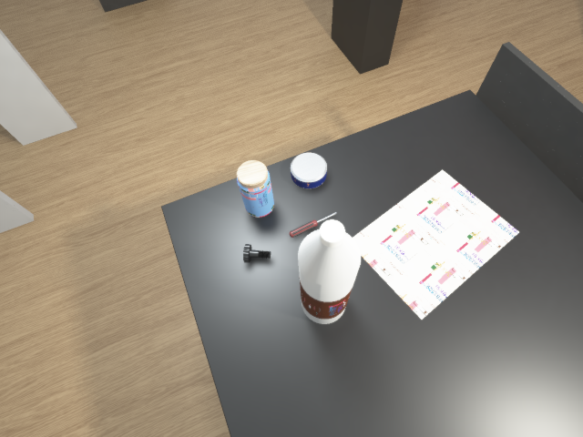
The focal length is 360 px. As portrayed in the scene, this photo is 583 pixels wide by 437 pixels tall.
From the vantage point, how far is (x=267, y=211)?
0.787 meters

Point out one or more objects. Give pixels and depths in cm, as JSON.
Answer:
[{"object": "bottle", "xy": [327, 271], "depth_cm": 46.7}, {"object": "bolt", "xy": [253, 253], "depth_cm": 73.2}, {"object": "can", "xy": [309, 170], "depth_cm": 81.5}]

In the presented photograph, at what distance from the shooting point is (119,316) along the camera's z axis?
141.6cm

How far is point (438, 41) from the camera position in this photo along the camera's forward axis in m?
2.122

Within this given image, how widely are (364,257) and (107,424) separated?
3.693 feet

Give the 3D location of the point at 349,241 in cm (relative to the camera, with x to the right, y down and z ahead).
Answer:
(7.7, 3.1, 47.3)

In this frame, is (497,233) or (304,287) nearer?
(304,287)

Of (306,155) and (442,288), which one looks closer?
(442,288)

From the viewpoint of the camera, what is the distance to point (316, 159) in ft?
2.720

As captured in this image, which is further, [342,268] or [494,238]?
[494,238]

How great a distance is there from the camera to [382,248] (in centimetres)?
75.4

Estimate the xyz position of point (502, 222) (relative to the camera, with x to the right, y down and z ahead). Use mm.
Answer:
(454, 9, 769)

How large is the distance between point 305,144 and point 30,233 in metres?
1.338

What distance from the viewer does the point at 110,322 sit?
1405 millimetres

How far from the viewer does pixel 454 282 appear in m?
0.711

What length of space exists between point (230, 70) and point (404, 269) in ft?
5.784

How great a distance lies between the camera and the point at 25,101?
5.553ft

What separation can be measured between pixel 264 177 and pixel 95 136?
5.185 ft
